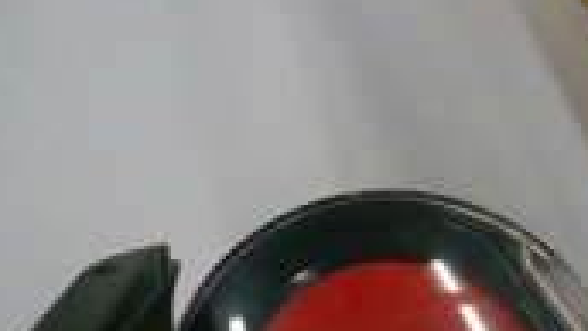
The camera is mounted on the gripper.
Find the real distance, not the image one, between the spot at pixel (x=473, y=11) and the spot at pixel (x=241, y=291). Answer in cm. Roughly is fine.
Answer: About 27 cm, straight-line.
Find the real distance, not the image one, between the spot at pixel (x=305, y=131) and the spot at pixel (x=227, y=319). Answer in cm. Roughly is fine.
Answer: About 21 cm, straight-line.
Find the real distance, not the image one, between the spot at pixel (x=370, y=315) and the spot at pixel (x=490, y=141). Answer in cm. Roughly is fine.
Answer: About 22 cm, straight-line.
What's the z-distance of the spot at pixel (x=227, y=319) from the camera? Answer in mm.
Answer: It's roughly 84 mm from the lens.
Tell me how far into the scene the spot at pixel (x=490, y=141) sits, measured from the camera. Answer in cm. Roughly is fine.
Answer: Approximately 29 cm.
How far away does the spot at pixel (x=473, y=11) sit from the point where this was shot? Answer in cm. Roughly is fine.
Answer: Approximately 33 cm.
